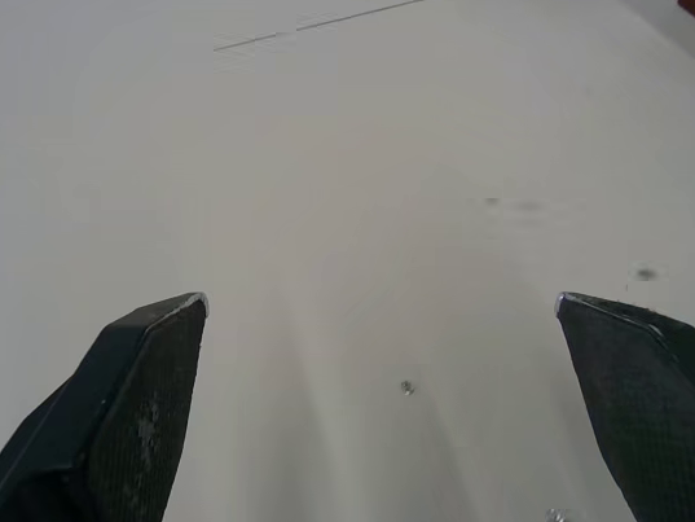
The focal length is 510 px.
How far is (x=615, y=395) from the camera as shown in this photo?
0.266ft

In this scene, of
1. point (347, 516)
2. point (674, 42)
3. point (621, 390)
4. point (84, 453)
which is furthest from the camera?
point (674, 42)

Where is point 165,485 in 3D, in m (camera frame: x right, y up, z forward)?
(-0.027, -0.033, 0.075)

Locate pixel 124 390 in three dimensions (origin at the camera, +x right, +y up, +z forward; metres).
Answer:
(-0.028, -0.016, 0.063)

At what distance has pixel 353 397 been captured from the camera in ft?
0.495

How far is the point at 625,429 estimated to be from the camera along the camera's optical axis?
0.257ft

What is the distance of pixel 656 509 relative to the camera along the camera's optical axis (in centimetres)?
7.1

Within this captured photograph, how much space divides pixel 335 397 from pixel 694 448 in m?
0.100

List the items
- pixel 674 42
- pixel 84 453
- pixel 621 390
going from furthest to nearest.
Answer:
1. pixel 674 42
2. pixel 621 390
3. pixel 84 453

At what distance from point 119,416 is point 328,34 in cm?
24.7

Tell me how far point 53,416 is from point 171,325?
2.4 centimetres

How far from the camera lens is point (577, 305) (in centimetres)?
9.3

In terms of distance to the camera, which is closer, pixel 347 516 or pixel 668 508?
pixel 668 508

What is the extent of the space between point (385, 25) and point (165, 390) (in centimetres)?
24.0

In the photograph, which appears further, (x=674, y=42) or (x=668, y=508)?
(x=674, y=42)

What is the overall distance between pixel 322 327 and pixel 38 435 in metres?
0.111

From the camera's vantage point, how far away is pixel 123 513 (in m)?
0.062

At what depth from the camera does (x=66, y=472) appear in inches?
2.12

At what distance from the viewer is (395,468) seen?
138 millimetres

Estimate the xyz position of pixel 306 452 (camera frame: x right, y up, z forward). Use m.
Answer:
(-0.011, -0.053, 0.142)

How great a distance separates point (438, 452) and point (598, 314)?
70mm

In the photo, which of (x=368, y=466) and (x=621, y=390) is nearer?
(x=621, y=390)

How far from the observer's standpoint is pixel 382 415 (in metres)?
0.147
